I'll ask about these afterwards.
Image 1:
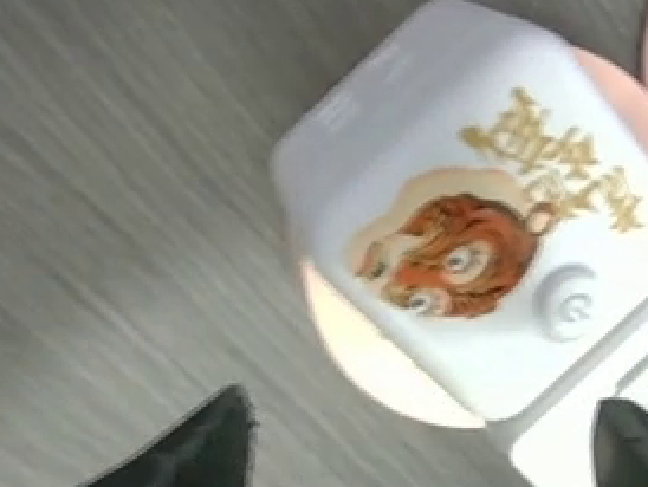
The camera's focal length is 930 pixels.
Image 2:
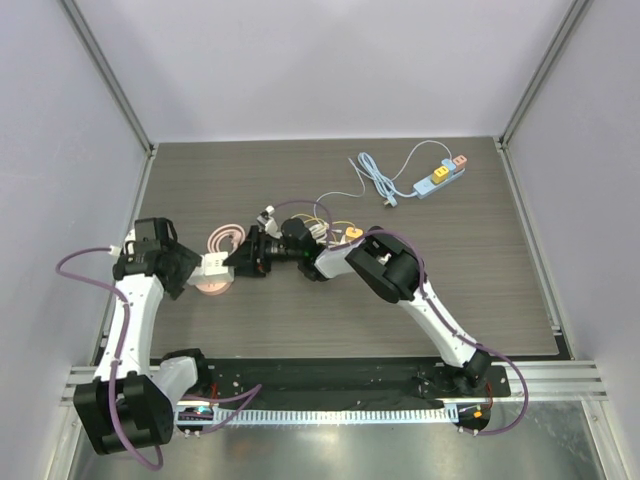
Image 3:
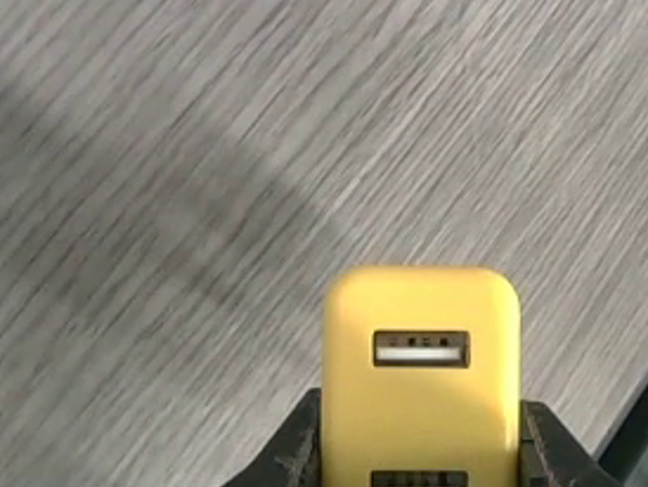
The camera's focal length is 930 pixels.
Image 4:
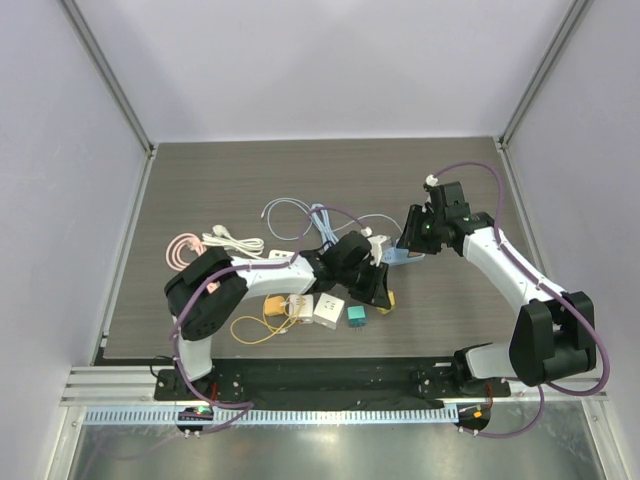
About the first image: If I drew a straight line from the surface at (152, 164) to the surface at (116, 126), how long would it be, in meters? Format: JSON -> {"value_m": 0.012}
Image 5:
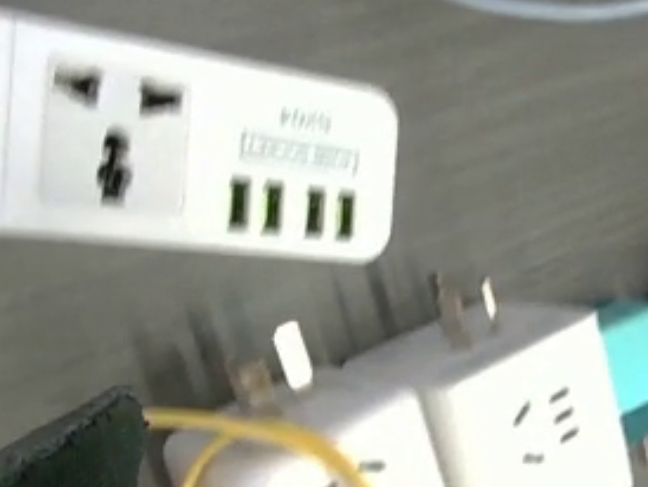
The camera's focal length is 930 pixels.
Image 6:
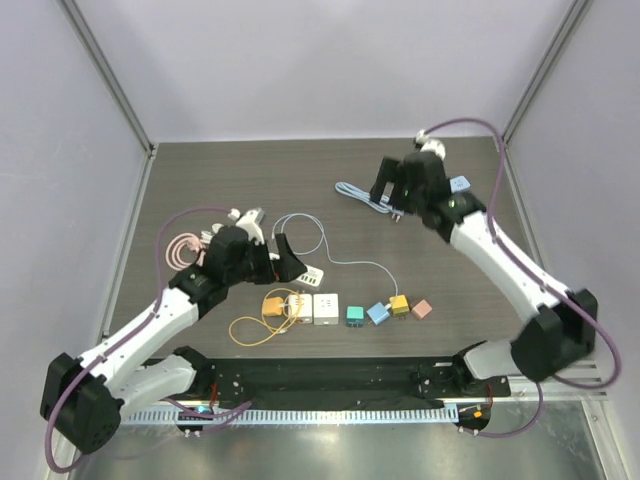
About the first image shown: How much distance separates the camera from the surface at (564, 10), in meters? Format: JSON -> {"value_m": 0.237}
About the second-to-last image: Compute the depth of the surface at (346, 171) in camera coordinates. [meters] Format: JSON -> {"value_m": 0.259}
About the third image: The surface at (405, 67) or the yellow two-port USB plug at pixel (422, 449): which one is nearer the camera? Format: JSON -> {"value": "yellow two-port USB plug at pixel (422, 449)"}
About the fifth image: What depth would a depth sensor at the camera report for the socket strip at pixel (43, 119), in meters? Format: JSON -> {"value_m": 0.223}
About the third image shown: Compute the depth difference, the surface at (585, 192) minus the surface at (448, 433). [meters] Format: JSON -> {"value_m": 0.117}
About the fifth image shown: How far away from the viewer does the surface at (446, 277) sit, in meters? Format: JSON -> {"value_m": 0.310}
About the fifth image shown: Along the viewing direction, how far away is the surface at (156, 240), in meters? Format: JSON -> {"value_m": 0.235}
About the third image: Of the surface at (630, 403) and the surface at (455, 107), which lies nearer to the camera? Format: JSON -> {"value": "surface at (455, 107)"}
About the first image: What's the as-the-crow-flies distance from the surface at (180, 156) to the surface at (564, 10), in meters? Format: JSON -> {"value_m": 0.104}
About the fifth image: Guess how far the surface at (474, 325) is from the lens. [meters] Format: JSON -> {"value_m": 0.286}
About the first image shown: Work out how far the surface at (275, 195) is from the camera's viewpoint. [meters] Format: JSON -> {"value_m": 0.240}
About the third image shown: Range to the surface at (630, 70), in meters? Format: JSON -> {"value_m": 0.235}
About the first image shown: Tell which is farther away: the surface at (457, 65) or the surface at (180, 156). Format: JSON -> {"value": "surface at (180, 156)"}
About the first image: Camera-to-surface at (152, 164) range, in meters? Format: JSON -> {"value_m": 0.232}
